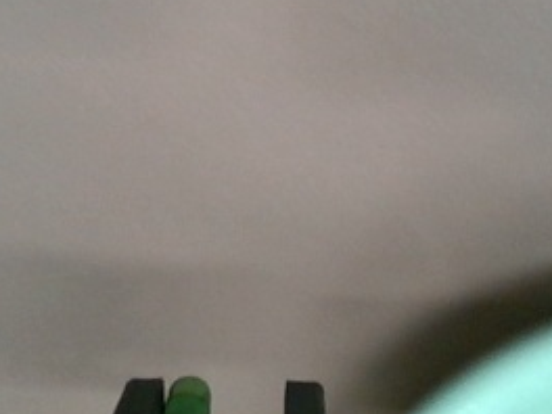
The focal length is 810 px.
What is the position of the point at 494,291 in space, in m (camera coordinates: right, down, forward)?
(0.058, 0.022, 0.216)

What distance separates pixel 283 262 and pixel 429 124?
0.171 feet

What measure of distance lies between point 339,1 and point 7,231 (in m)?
0.10

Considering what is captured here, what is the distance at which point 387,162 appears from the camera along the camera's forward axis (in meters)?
0.20

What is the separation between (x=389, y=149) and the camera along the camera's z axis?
0.20 meters

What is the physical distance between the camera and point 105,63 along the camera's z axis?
197 mm

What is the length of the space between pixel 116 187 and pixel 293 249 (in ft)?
0.16

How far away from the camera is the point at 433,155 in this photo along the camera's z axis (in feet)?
0.67

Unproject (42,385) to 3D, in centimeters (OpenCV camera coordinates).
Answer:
(-6.4, 4.9, 22.7)

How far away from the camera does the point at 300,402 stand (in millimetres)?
153

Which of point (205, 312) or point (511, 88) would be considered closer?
point (511, 88)

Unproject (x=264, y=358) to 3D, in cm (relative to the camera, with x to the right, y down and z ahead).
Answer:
(-0.3, 4.1, 22.3)

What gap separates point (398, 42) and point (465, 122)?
26mm

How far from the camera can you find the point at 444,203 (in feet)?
0.68

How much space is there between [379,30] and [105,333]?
108 millimetres

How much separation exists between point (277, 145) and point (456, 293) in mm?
62

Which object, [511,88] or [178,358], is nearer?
[511,88]

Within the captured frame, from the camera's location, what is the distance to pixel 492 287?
8.49 inches

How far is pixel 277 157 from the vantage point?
0.20 metres

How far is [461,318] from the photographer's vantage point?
219 mm
